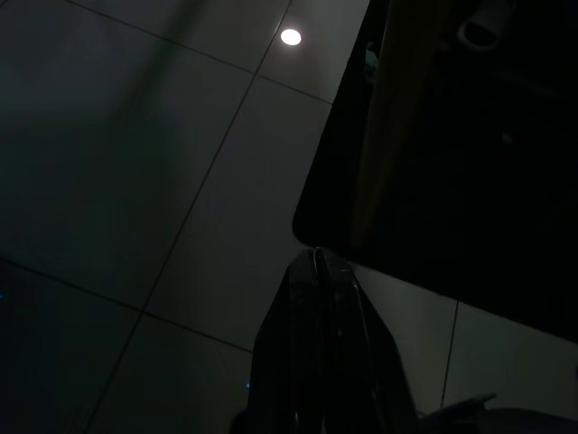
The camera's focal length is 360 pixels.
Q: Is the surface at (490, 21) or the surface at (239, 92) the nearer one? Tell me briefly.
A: It looks like the surface at (239, 92) is nearer.
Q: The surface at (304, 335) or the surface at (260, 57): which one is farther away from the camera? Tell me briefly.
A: The surface at (260, 57) is the more distant one.
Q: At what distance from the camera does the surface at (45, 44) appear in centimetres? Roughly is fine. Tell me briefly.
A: 84 centimetres.
